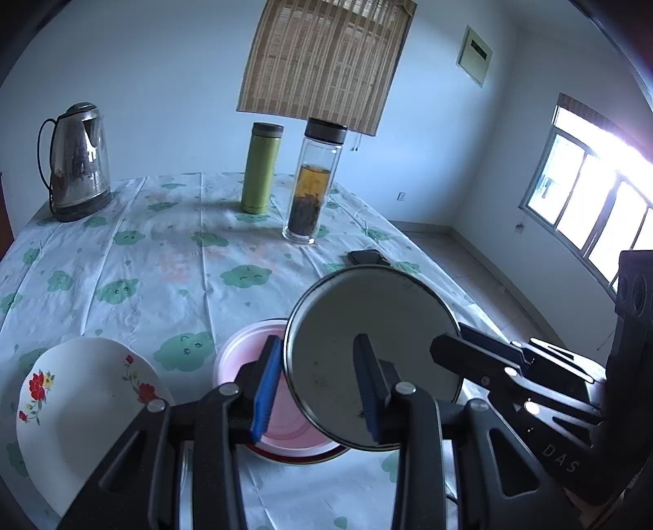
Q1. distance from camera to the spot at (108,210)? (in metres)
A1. 0.371 metres.

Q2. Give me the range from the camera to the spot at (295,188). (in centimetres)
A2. 39.7 centimetres, roughly.

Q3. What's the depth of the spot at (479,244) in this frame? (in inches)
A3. It's 108.5 inches away.

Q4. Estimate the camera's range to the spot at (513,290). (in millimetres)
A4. 2353 millimetres or so.

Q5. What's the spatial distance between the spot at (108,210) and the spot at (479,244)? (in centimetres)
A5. Roughly 349.5 centimetres in a straight line.

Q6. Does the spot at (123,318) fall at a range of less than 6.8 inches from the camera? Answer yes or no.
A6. No

